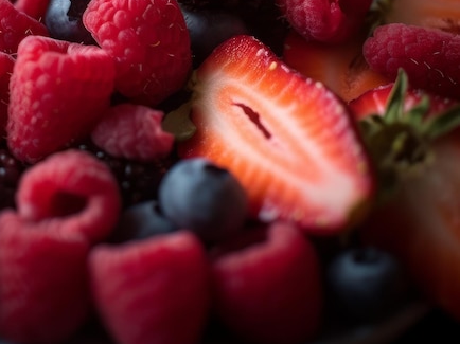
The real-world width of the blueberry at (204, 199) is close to 1.5 centimetres.
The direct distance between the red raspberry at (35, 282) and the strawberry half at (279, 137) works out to 5.0 centimetres.
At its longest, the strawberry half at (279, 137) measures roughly 3.9 centimetres.
